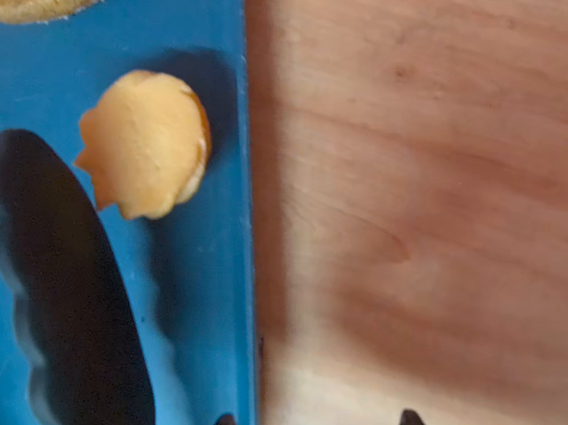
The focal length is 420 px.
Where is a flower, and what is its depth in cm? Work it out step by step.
Position in the image: (143, 143)
Opposite edges: (82, 139), (210, 153)
Size in pixels = √((210 - 82)² + (153 - 139)²) = 129 px
Actual size ≈ 3.9 cm
Depth = focal length × actual size / size in pixels = 420 × 3.9 / 129 = 12.7 cm
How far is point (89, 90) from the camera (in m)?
0.141
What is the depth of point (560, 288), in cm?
12.0
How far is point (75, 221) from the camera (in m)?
0.104
